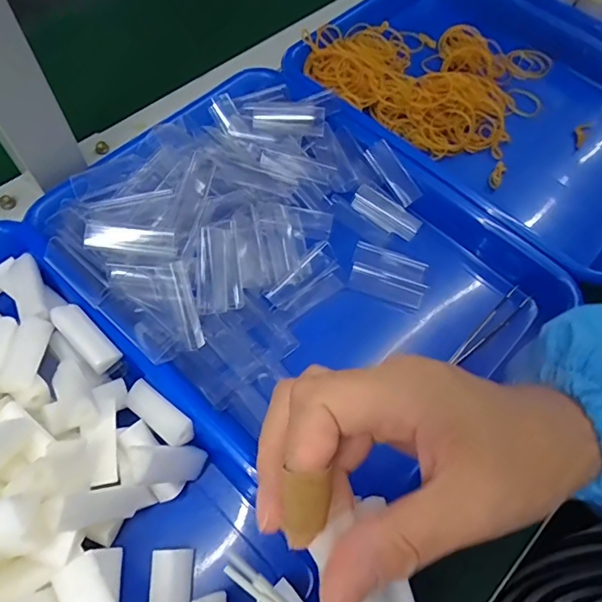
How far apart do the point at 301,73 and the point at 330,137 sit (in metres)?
0.089

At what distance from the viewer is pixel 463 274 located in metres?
0.363

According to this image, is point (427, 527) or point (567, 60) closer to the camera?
point (427, 527)

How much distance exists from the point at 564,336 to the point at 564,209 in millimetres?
225

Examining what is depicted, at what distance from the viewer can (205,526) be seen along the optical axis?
0.900 feet

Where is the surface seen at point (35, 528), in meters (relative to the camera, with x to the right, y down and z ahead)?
(-0.120, 0.103, 0.215)

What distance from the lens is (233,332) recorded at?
311 millimetres

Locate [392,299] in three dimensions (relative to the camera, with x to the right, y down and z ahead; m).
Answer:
(0.066, -0.001, 0.344)

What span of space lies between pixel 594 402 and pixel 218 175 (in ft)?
0.868

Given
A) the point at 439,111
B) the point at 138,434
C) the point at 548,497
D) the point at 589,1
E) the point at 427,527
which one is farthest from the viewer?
the point at 589,1

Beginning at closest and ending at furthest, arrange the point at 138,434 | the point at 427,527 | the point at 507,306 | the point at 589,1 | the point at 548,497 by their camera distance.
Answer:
the point at 427,527, the point at 548,497, the point at 138,434, the point at 507,306, the point at 589,1

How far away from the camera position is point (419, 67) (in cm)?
44.1

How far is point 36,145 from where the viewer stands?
326 millimetres

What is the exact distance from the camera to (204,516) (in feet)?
0.912

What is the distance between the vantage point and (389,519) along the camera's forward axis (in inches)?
6.24

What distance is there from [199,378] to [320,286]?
0.107 meters

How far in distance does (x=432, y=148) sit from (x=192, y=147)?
200 millimetres

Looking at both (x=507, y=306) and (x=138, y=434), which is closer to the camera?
(x=138, y=434)

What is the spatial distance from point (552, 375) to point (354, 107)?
27.3 centimetres

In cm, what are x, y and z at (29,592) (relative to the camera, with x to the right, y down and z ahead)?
(-12.9, 13.8, 22.6)

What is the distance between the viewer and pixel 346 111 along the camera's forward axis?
1.264 ft

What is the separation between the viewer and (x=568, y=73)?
1.513 feet

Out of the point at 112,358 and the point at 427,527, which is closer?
the point at 427,527
